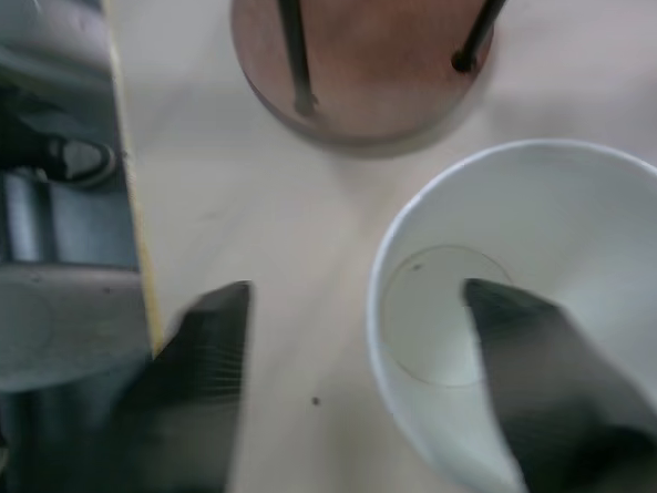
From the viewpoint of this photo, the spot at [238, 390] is 8 cm away.
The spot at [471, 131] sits 18 cm from the camera.
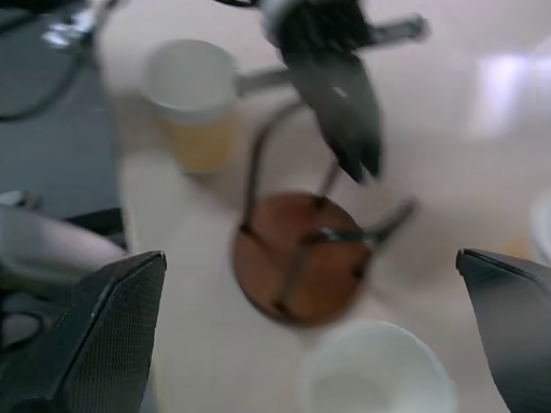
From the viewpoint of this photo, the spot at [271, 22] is 24 cm away.
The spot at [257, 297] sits 30 cm from the camera.
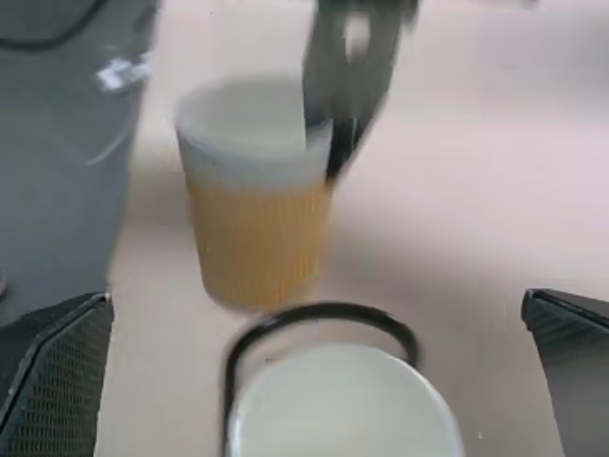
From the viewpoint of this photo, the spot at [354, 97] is 24 cm away.
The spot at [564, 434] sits 9 cm from the camera.
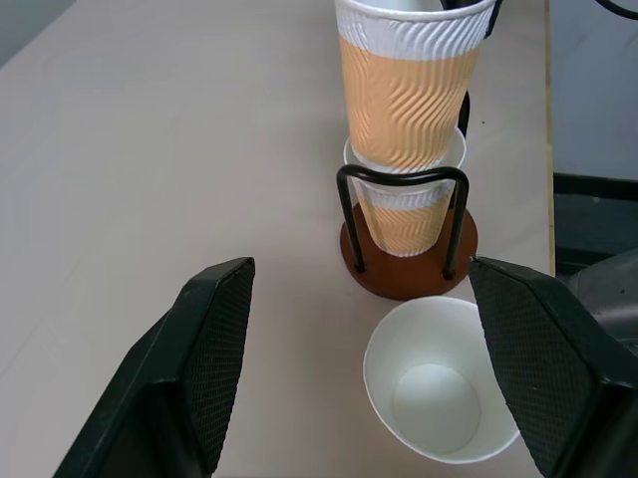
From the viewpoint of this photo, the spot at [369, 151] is 21 cm away.
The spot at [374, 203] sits 25 cm from the camera.
